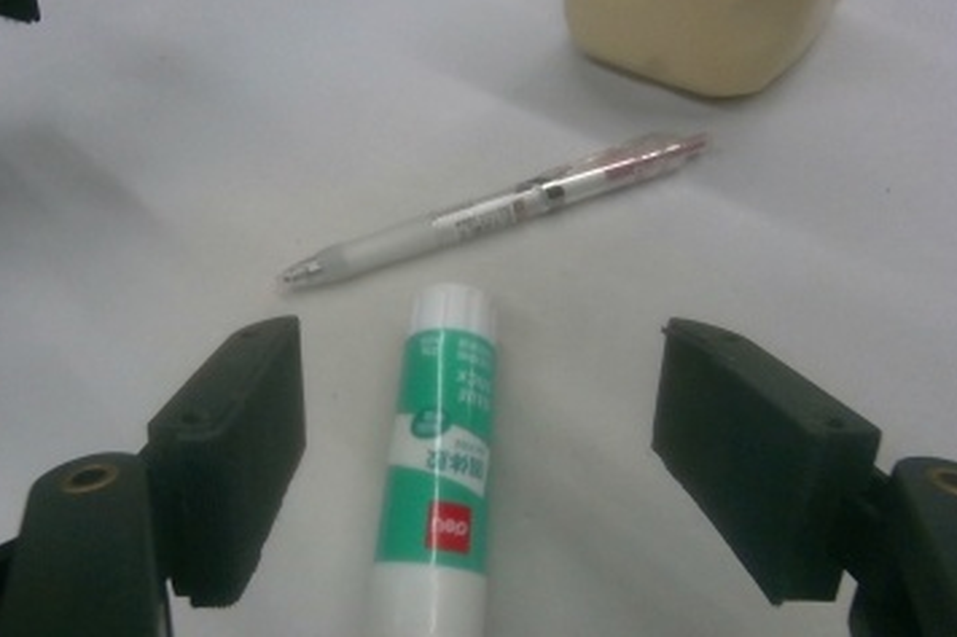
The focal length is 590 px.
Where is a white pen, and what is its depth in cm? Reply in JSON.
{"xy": [630, 162], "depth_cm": 18.8}
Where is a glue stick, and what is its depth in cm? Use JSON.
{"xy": [428, 573], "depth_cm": 11.8}
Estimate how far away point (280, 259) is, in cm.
20.1
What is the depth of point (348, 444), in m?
0.16
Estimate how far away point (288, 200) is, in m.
0.21
